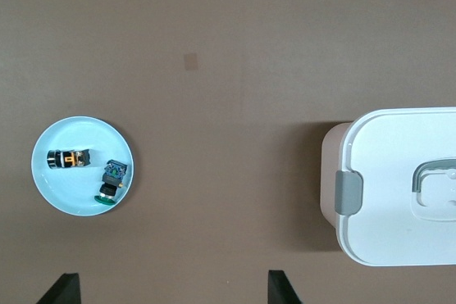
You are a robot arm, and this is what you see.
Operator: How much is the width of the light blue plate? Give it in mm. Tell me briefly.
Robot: Roughly 189 mm.
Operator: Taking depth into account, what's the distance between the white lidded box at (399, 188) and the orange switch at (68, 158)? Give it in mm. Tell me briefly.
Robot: It's about 527 mm.
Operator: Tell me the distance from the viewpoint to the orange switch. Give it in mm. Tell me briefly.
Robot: Somewhere near 557 mm.
